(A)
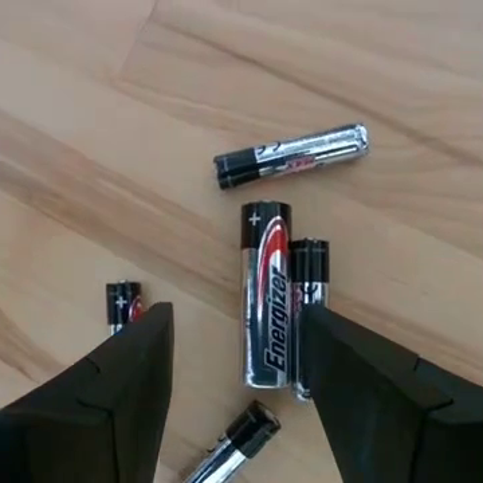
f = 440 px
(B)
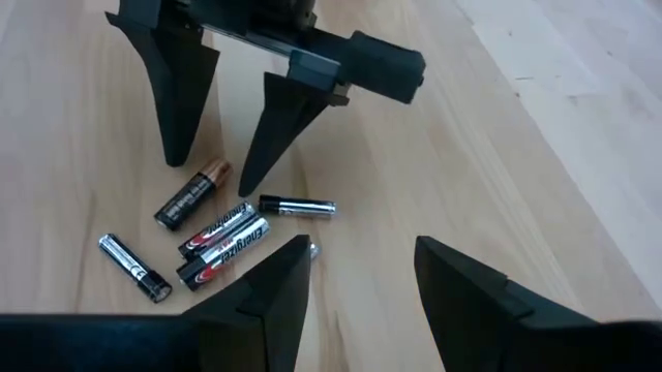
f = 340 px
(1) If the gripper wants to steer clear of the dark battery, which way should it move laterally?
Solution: right
